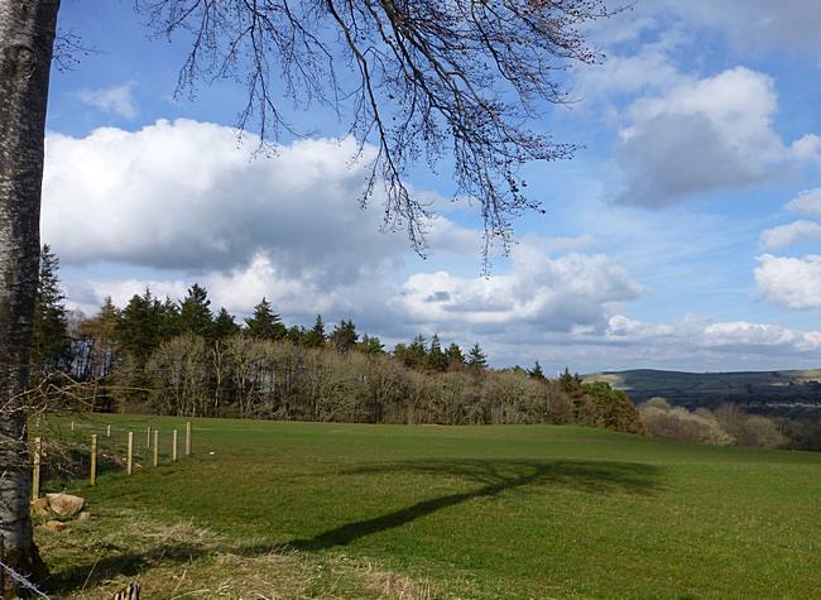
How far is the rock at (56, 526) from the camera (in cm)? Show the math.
Endpoints: (42, 525), (67, 527)
Real span ≈ 28.2 cm
Apparent span = √((67 − 42)² + (527 − 525)²) = 25 px
Focal length ≈ 670 px
Depth = focal length × real span ÷ apparent span = 670 × 28.2 ÷ 25 = 755.8 cm
